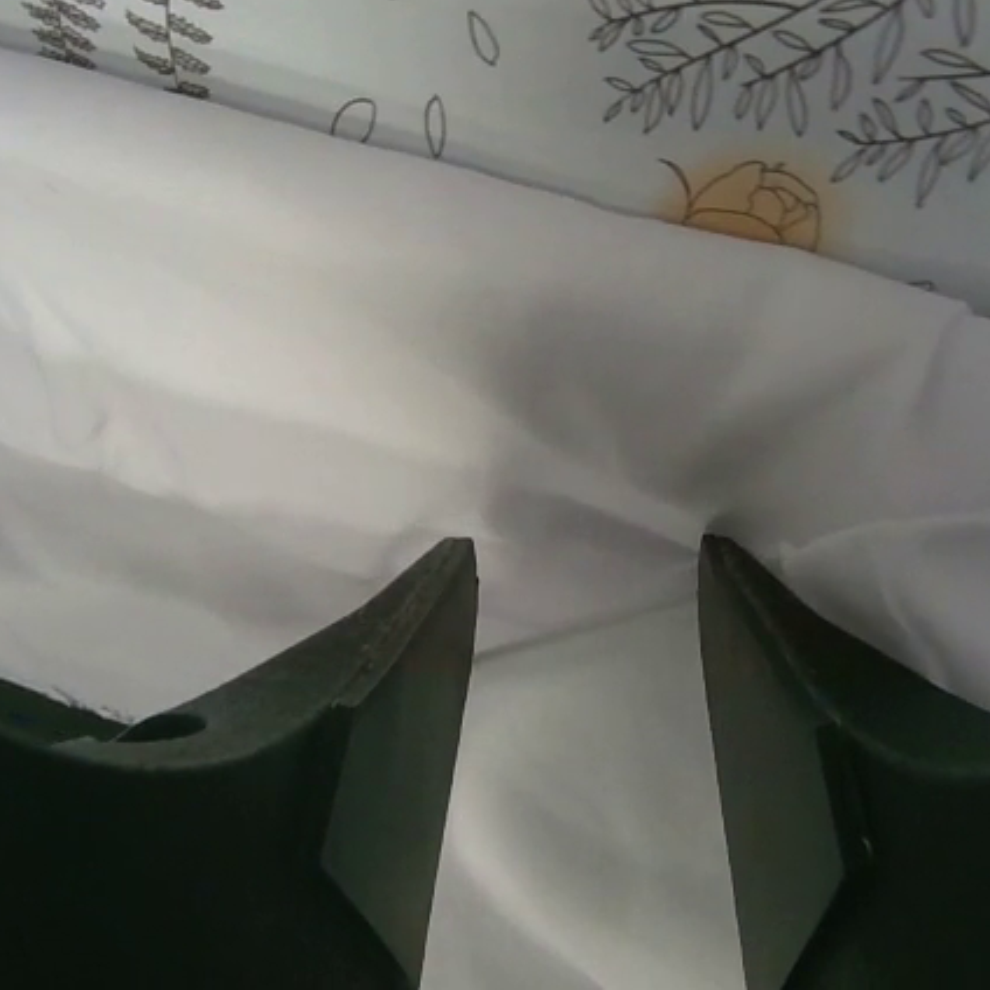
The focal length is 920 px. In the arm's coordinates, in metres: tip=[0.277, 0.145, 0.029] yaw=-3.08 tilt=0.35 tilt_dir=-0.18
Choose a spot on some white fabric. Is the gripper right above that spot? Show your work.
White fabric: at (190, 360)
Where the gripper would land: (603, 517)
Offset right in the picture ≈ -0.080 m
Offset up in the picture ≈ 0.011 m
Picture right, in the arm's axes = (cos(yaw), sin(yaw)) = (cos(-3.08), sin(-3.08)) = (-0.998, -0.062)
Picture up, in the arm's axes = (-sin(yaw), cos(yaw)) = (0.062, -0.998)
Move = offset right × picture right + offset up × picture up = -0.080 × (-0.998, -0.062) + 0.011 × (0.062, -0.998) = (0.081, -0.006) m
New position = tip + move = (0.277, 0.145) + (0.081, -0.006) = (0.358, 0.139) m
Distance to move = √(0.081² + (-0.006)²) = 0.081 m
Lined up (within 0.02 m)? 0.081 ≥ 0.02, so no
